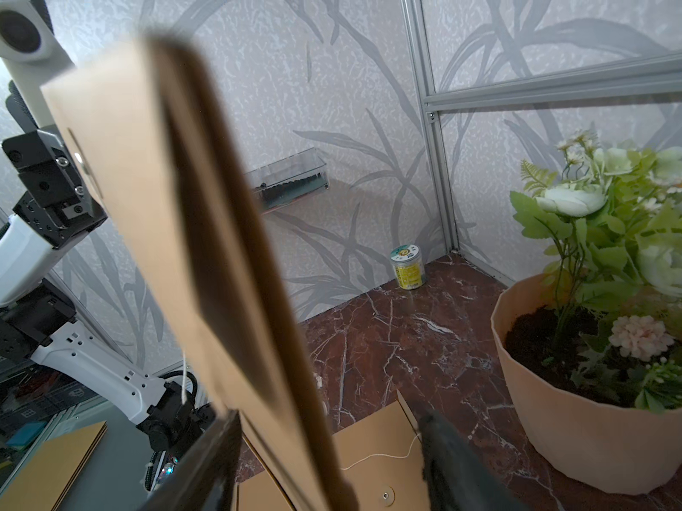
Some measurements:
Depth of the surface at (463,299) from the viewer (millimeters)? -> I'd say 687 millimeters.
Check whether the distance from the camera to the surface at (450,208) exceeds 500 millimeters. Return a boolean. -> True
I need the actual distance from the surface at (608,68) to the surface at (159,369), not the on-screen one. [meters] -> Best guess: 1.128 meters.
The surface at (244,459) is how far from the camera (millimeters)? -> Roughly 525 millimeters.
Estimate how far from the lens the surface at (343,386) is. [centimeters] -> That's 59.3 centimeters.
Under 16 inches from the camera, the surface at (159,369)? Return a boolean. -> False
